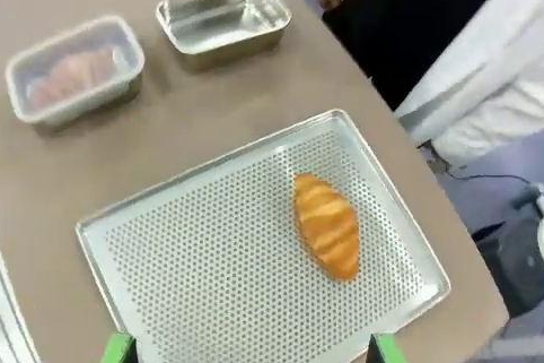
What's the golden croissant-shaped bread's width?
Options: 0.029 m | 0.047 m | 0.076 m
0.076 m
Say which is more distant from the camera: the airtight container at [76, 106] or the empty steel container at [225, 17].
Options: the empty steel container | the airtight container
the empty steel container
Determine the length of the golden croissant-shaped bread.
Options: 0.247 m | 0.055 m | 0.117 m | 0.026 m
0.117 m
